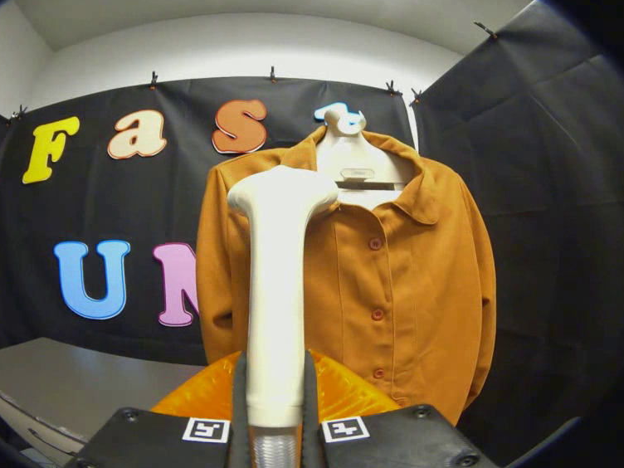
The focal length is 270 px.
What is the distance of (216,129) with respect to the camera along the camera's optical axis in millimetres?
875

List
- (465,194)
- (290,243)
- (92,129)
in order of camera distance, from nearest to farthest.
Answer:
(290,243) → (465,194) → (92,129)

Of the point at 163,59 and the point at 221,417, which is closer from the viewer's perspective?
the point at 221,417

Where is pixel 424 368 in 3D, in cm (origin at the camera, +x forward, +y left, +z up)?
(31.5, -16.5, -21.4)

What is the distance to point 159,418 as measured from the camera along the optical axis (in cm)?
5.5

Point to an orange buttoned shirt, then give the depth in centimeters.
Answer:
(403, 290), 33.4 centimeters

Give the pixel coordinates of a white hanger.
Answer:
(350, 153)

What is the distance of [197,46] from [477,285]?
1.51 m

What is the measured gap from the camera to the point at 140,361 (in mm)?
397

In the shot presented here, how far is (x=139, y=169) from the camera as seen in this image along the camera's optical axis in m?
0.79

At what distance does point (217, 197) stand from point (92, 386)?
1.364ft

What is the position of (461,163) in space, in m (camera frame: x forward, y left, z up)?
(0.889, -0.576, 0.299)

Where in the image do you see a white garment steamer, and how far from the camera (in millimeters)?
(278, 290), 135 millimeters

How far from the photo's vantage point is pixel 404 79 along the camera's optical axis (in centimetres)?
120.6

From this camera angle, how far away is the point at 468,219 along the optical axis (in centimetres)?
38.6

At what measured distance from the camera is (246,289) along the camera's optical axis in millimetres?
309

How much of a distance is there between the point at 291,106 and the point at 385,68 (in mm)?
715

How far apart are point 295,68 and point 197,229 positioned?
94.2 cm

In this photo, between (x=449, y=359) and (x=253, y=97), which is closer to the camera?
(x=449, y=359)

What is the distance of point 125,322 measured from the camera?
70.6 centimetres

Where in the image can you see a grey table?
[72,382]
